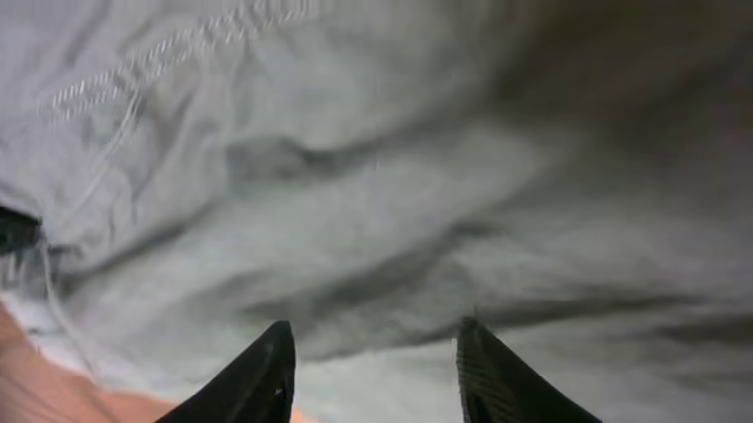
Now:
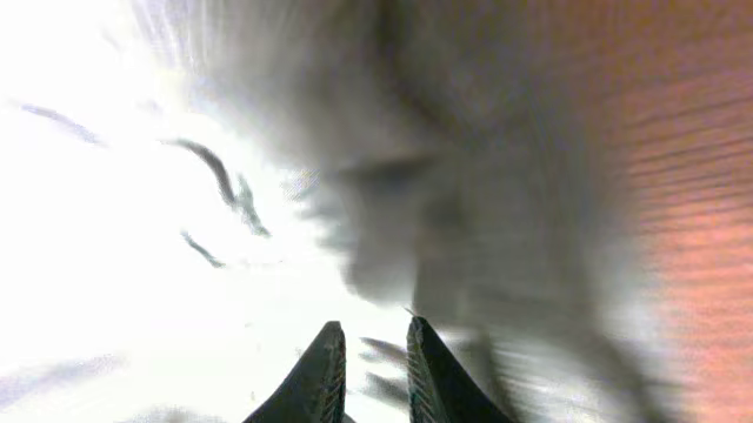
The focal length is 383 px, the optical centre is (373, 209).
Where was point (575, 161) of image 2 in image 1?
out of view
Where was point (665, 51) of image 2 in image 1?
out of view
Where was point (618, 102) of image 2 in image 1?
out of view
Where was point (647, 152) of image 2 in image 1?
out of view
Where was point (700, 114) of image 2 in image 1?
out of view
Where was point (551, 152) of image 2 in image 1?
out of view
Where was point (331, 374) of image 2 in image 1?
on the gripper
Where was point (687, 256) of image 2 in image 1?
out of view
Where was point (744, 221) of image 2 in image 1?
out of view
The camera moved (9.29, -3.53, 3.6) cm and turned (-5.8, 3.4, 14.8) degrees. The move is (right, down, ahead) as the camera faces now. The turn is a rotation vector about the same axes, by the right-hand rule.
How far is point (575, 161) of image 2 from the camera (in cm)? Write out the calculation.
Same point in image 1: out of view, so can't triangulate
Depth by eye: about 9.8 cm
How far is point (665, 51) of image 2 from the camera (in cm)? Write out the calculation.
Same point in image 1: out of view, so can't triangulate
Depth by eye: about 8.5 cm
